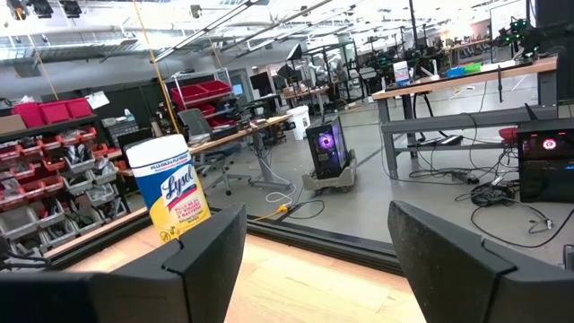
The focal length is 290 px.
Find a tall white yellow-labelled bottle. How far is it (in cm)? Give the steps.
Position in the image: (160, 160)
Edge pixels: (143, 196), (195, 175)
Apparent size = √((195 - 143)² + (196 - 175)²) = 56 px
Real size ≈ 9.7 cm
Distance from the camera = focal length × real size / apparent size = 290 × 9.7 / 56 = 50.2 cm
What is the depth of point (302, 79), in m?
4.760
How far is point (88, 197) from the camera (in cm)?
198.7
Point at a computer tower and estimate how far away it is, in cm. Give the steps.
Position in the image: (326, 137)
Edge pixels: (322, 125), (335, 177)
Apparent size = √((335 - 322)² + (177 - 125)²) = 54 px
Real size ≈ 47.9 cm
Distance from the camera = focal length × real size / apparent size = 290 × 47.9 / 54 = 257.2 cm
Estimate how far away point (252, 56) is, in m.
4.867
